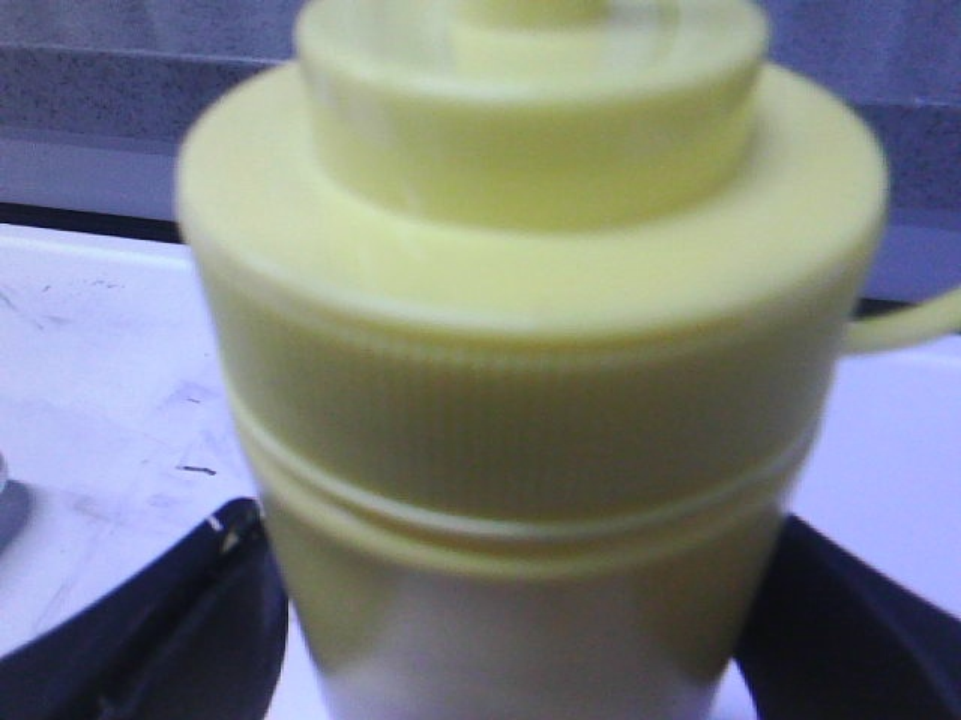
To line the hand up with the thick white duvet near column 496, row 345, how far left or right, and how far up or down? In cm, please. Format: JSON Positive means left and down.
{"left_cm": null, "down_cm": null}
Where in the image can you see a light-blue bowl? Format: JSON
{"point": null}
Move the jaws to point at the bottle near column 527, row 300: how far each way? In cm, please. Format: JSON Use signs: + is left and down.
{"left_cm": 0, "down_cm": -5}
